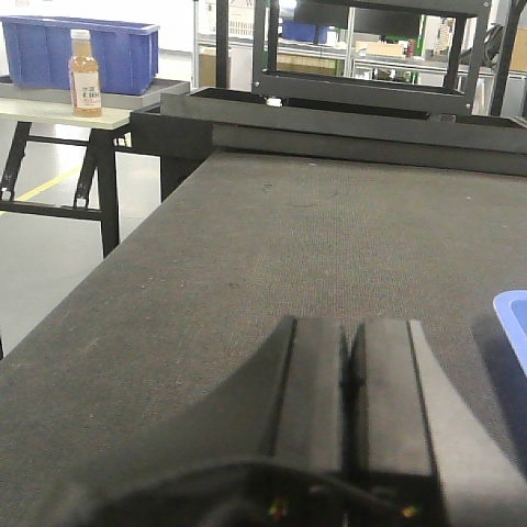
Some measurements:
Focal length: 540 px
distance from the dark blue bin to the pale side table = 19.7 centimeters
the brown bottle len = 18.9 centimeters
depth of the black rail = 94.8 centimeters
